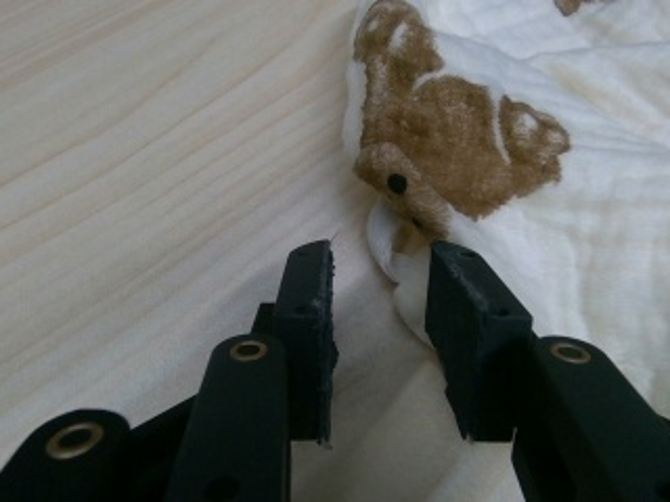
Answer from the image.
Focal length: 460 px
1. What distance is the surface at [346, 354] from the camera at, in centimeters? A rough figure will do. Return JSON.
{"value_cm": 11}
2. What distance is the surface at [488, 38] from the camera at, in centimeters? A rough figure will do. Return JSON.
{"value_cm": 16}
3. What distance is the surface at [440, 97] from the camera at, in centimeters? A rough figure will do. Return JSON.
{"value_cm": 10}
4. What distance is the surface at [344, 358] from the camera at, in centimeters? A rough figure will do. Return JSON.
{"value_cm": 11}
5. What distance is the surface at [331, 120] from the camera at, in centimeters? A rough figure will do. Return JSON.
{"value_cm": 15}
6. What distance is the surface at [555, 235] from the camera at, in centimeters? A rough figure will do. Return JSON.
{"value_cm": 10}
